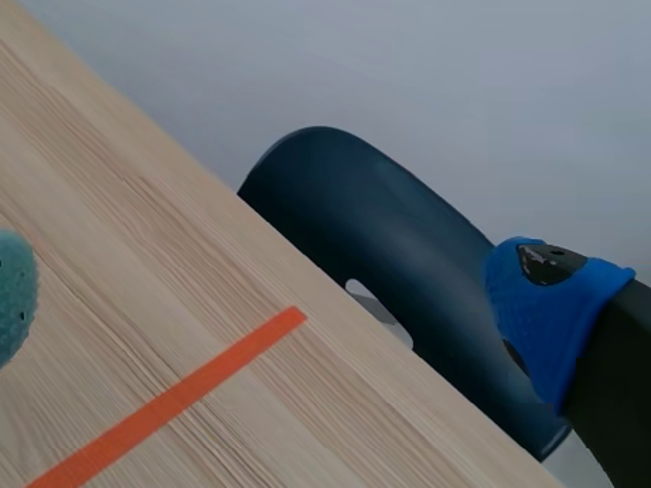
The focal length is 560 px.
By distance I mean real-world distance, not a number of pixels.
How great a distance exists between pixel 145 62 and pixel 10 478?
3.002 ft

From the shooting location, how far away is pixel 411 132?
1223mm

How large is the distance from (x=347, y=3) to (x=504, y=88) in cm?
37.4

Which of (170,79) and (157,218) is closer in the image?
(157,218)

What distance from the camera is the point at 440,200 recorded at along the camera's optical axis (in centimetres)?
62.3

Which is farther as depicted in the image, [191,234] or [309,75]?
[309,75]

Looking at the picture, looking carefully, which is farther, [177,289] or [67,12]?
[67,12]

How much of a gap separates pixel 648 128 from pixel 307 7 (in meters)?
0.785

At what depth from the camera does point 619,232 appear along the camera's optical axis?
139.9 centimetres

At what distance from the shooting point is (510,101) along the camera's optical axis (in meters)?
1.175

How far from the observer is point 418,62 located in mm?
1121

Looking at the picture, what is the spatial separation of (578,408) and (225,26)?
1071 mm

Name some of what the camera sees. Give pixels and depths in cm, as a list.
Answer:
- dark blue chair (404, 246): 60.0 cm

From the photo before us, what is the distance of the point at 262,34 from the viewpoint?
1063 mm

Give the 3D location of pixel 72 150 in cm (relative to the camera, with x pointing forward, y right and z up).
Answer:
(54.1, -25.1, 9.3)

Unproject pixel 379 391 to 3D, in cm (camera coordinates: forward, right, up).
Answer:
(48.3, 4.7, -12.8)

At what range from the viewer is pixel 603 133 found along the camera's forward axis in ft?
4.010

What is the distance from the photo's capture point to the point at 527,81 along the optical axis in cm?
114.6
